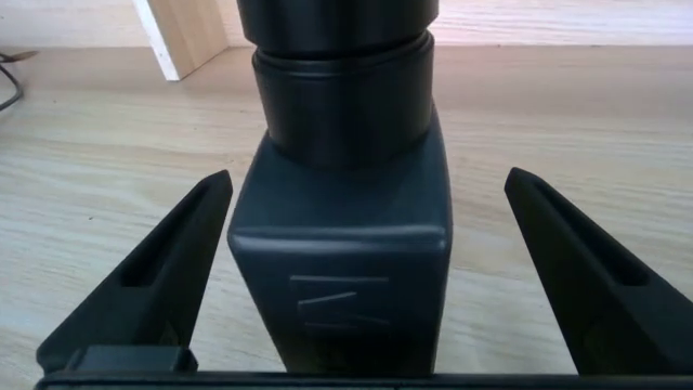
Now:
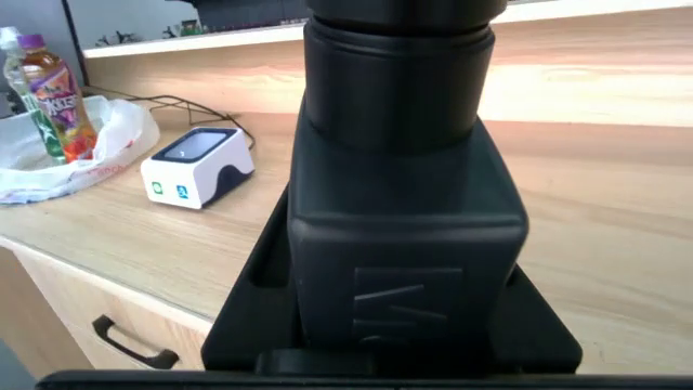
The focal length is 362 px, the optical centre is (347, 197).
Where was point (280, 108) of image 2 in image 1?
[90, 40]
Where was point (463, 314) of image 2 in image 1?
on the gripper
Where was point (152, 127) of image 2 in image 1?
out of view
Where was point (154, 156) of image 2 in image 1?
out of view
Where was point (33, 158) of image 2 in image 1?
out of view
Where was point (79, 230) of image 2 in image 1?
out of view
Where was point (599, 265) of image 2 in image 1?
out of view
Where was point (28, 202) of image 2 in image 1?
out of view
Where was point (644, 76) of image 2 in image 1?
out of view
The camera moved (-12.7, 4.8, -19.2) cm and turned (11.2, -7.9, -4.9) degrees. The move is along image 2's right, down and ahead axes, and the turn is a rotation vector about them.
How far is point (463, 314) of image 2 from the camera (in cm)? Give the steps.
Match in image 1: it moves with the camera, so can't triangulate
Depth ~ 6.7 cm
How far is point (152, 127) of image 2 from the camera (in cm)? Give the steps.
Match in image 1: out of view, so can't triangulate
Depth ~ 67.0 cm
